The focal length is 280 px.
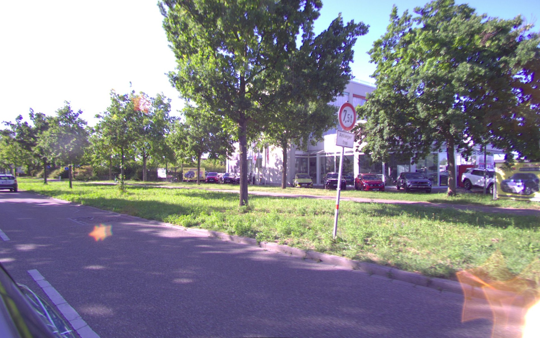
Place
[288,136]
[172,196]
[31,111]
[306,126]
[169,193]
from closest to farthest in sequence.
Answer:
[306,126] → [172,196] → [169,193] → [288,136] → [31,111]

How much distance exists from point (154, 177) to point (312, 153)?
95.6ft

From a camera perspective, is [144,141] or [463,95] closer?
[463,95]

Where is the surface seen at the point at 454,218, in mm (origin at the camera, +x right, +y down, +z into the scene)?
(6093, 1572, 9056)

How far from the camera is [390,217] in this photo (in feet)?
31.8

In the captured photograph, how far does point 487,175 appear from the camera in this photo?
17.9 metres

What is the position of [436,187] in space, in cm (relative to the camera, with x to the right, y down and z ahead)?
(1548, 172, 2543)

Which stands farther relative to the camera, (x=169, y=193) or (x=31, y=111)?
(x=31, y=111)

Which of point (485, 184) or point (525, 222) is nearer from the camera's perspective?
point (525, 222)

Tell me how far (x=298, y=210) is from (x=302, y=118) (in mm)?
3743

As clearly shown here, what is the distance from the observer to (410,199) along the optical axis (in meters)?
14.9

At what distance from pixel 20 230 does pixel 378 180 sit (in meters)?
21.7

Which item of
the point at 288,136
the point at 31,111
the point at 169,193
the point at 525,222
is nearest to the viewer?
the point at 525,222

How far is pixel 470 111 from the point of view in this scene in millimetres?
13545

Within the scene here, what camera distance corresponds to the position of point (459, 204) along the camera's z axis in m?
13.2

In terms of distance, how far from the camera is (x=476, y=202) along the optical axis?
1323cm

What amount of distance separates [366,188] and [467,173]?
8115 mm

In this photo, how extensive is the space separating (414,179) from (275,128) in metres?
12.9

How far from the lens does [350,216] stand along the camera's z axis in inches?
376

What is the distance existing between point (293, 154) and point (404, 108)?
701 inches

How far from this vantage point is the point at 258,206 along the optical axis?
12077 millimetres

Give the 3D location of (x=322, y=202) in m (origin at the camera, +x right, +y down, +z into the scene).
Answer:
(2.82, 1.67, 13.98)

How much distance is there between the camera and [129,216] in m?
10.5
